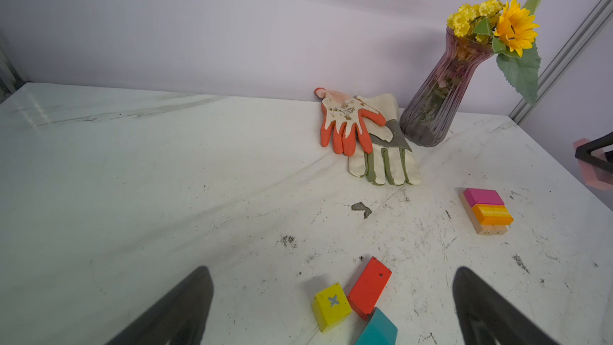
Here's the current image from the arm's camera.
does the tool need to go right to center on the orange bar at (492, 214) yes
Moving forward 2 inches along where it's aimed, does the hand stay short of the red bar at (369, 287)? yes
In gripper-forward terms, how far away is the orange bar at (492, 214) from the tips? Round it. 9 inches
In the wrist camera image, what side-to-side and up-down translation aligns the tool tip with the yellow cube at (331, 306)? Round it. 0 inches left, then 6 inches down
Does reaching the red bar at (369, 287) mean moving the hand left or right? right
Along the gripper's pointing direction, would the yellow cube at (331, 306) lie beyond a 2 inches advance? yes
Seen from my wrist camera, is the red bar at (369, 287) above or below my line, and how far? Round it. 7 inches down
